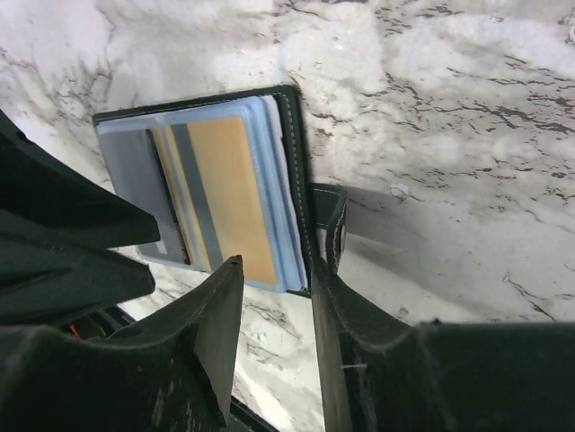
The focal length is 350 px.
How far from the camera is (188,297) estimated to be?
9.8cm

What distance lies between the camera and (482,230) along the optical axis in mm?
125

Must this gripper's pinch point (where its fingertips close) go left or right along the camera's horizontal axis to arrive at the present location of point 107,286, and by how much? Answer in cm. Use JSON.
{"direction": "left", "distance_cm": 7.5}

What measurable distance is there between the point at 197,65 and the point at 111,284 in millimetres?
109

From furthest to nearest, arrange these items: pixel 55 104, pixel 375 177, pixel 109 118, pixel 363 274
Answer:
1. pixel 55 104
2. pixel 109 118
3. pixel 363 274
4. pixel 375 177

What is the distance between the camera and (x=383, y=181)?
138 millimetres

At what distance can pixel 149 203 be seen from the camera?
218 millimetres

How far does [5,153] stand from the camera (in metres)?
0.166

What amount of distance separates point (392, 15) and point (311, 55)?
0.033 m

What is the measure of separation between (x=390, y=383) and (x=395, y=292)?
0.401 ft

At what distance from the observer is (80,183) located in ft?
0.597

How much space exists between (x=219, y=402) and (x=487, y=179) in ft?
0.355

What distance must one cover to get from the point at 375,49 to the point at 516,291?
0.100m

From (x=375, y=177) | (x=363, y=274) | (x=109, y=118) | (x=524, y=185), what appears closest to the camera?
(x=524, y=185)

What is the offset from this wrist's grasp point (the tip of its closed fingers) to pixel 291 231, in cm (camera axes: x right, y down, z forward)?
(0.6, -1.3, 1.4)

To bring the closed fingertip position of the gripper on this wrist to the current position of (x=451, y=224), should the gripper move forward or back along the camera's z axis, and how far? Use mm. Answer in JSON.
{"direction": "back", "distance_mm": 19}

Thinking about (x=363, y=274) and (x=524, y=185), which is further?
(x=363, y=274)

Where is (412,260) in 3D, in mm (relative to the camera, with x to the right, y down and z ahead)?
(50, 17, 145)

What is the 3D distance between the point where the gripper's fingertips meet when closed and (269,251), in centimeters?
2.6

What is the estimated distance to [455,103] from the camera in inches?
4.48

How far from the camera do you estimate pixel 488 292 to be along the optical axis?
13.2 centimetres

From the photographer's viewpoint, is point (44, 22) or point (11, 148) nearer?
point (11, 148)

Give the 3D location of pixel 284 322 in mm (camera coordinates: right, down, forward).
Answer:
(-4, 61, 207)

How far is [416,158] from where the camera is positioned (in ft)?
0.420

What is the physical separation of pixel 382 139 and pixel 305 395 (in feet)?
0.566

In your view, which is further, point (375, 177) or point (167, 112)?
point (167, 112)

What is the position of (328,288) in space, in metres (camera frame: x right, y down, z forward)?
(0.011, 0.020, 0.103)
